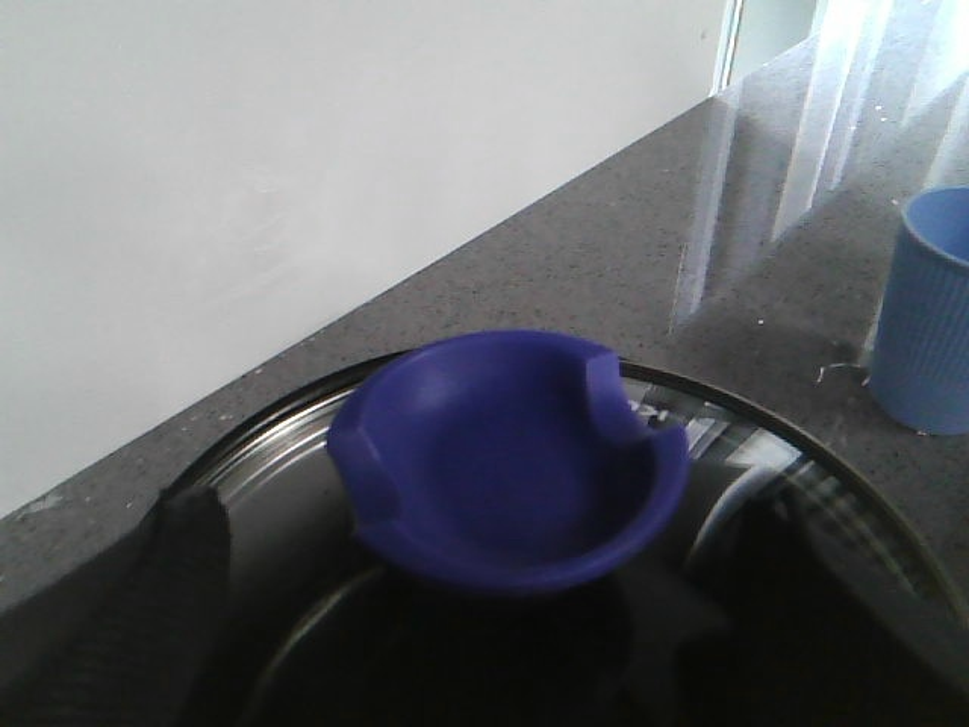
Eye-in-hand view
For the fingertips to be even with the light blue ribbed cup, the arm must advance 22.6 centimeters.
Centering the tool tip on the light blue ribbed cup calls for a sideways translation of 20.6 centimeters right.
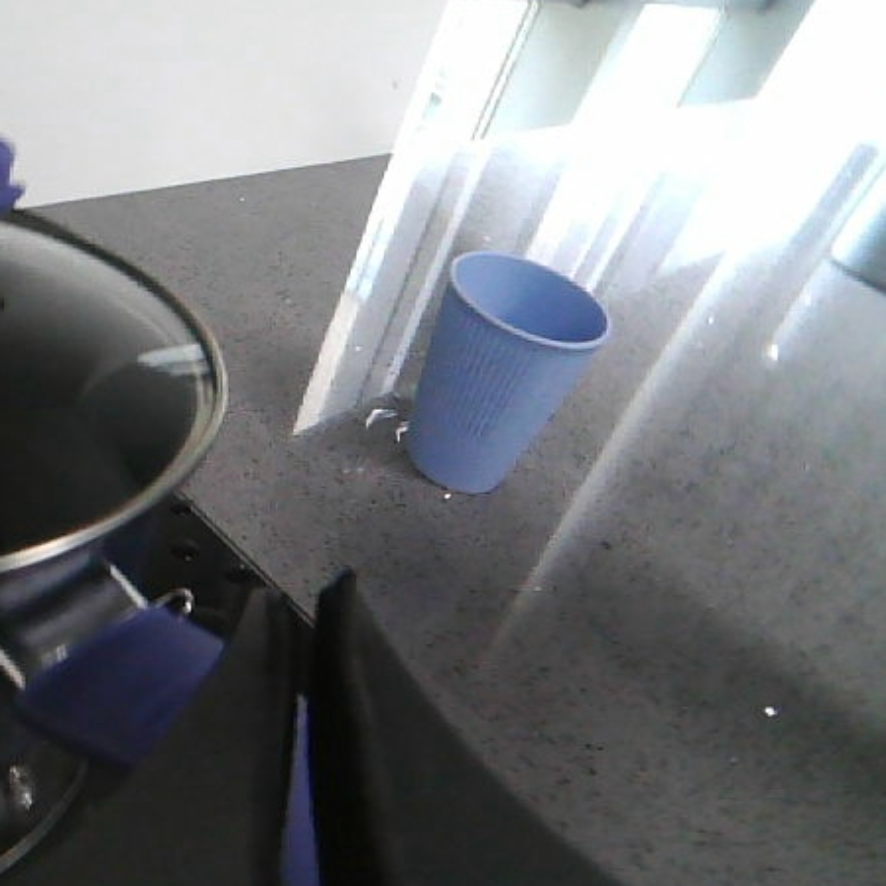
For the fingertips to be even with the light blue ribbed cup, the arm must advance 31.4 centimeters.
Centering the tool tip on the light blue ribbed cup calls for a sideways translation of 9.6 centimeters right.
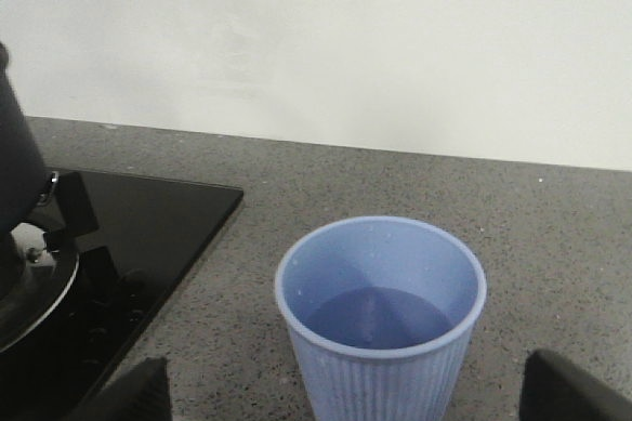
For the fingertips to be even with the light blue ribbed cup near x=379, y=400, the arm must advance 6.4 centimeters.
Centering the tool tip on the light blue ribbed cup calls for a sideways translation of 1.1 centimeters right.
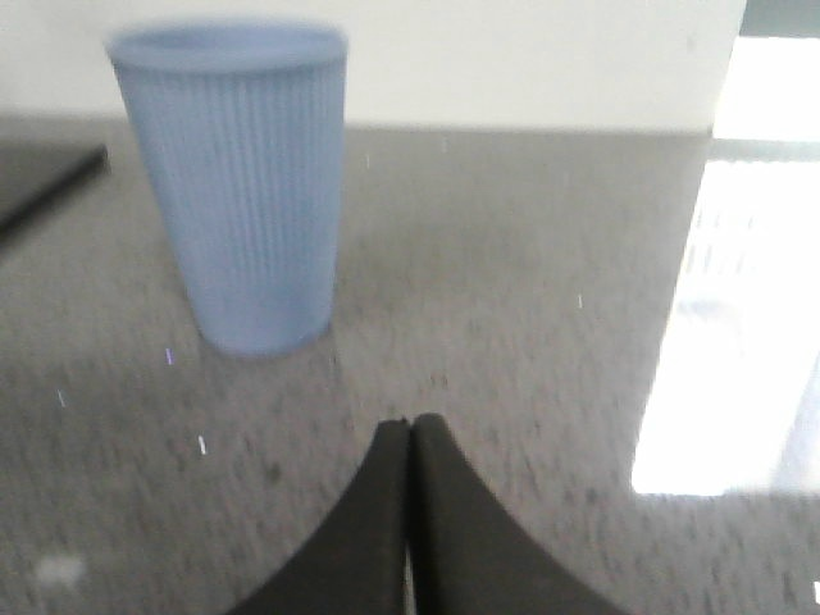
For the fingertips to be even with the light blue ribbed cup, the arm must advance 10.3 centimeters.
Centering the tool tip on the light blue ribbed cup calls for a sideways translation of 5.4 centimeters left.
